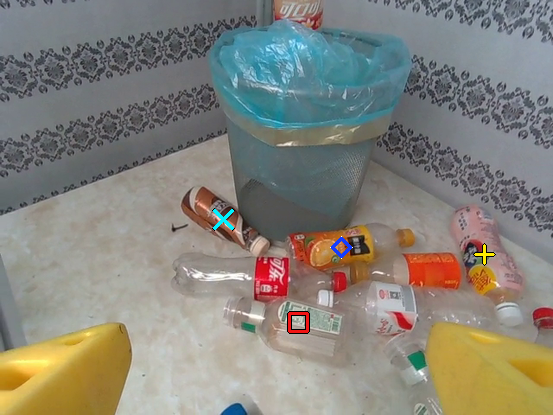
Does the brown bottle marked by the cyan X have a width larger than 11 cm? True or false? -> false
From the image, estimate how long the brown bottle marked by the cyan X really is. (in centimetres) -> approximately 16.6 cm
